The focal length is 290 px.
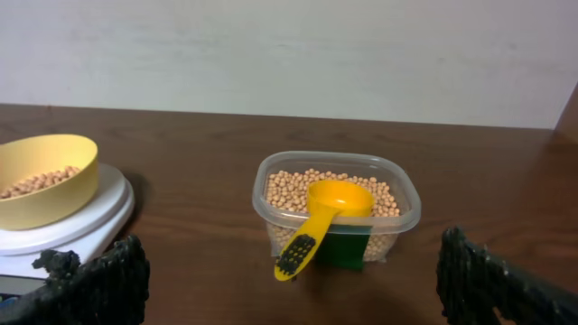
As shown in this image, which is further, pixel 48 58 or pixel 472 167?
pixel 48 58

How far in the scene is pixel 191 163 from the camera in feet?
1.512

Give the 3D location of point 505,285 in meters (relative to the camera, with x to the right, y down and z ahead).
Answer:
(0.049, 0.028, 0.064)

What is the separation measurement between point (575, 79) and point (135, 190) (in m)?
0.839

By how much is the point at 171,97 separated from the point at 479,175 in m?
0.586

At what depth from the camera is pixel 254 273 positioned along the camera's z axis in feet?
0.956

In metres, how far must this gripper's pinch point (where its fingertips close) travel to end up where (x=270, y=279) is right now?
0.209

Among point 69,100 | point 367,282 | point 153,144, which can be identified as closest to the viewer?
point 367,282

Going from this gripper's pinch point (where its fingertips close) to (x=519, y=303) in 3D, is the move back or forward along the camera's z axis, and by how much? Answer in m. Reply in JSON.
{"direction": "back", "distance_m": 0.035}

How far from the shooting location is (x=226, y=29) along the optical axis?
54.1 cm

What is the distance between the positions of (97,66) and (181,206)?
1.312 ft

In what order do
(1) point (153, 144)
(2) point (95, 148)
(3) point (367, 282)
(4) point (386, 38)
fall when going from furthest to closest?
(4) point (386, 38), (1) point (153, 144), (2) point (95, 148), (3) point (367, 282)

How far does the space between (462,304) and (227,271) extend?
25.2 centimetres

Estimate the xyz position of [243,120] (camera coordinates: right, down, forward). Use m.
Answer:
(-0.088, -0.083, 0.604)

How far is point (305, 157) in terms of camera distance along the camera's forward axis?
0.348 meters

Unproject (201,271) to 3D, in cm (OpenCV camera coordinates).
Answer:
(-8.5, 11.1, 29.3)

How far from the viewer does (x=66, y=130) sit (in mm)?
550

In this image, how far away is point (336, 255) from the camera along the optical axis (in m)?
0.283

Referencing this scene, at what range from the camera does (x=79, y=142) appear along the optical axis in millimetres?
335

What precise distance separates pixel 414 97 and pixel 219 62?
404 millimetres

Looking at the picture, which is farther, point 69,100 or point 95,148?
point 69,100

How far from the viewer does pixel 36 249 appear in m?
0.272

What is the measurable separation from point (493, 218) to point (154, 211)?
1.412ft

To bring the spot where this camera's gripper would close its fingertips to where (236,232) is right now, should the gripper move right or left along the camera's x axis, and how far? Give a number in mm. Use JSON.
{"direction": "left", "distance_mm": 57}

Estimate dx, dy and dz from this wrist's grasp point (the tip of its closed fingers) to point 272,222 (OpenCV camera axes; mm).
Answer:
(-12, 20, 165)

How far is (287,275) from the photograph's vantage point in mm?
195
